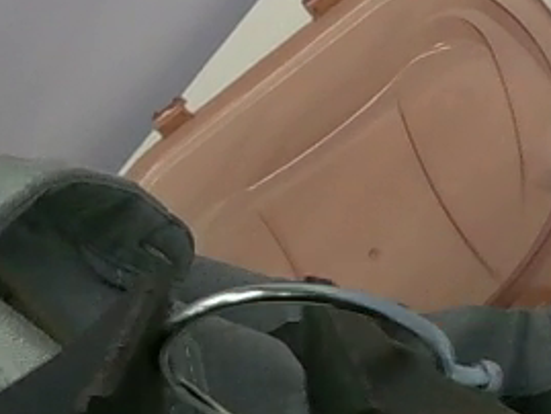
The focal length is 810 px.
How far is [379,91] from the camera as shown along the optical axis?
729 millimetres

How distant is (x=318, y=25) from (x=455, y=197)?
7.44 inches

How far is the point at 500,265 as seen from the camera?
58.2cm

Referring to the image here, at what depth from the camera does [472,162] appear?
642mm

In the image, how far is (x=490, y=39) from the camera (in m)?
0.641

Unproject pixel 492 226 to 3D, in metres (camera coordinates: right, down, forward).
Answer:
(0.161, 0.014, 0.605)

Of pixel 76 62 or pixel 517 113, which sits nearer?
pixel 517 113

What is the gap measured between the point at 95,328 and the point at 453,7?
598mm

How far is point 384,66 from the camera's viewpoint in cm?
71.6

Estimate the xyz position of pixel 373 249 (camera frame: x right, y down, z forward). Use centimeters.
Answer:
(8.1, 3.4, 67.2)

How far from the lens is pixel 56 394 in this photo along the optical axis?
3.51 inches

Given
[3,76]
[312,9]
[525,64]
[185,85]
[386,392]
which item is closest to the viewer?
[386,392]

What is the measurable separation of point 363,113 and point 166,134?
0.180 m

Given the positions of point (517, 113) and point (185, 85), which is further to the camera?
point (185, 85)

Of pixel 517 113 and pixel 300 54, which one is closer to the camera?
pixel 517 113

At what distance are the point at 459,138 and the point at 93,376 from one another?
1.955 ft

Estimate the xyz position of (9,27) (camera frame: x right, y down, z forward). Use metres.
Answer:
(-0.283, -0.191, 0.836)

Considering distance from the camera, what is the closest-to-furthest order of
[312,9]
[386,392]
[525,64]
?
1. [386,392]
2. [525,64]
3. [312,9]

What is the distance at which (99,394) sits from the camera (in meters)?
0.089

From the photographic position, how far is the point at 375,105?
0.729m

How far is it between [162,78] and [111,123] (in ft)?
0.273

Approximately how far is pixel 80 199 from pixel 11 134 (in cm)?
74.1

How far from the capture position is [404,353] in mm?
104
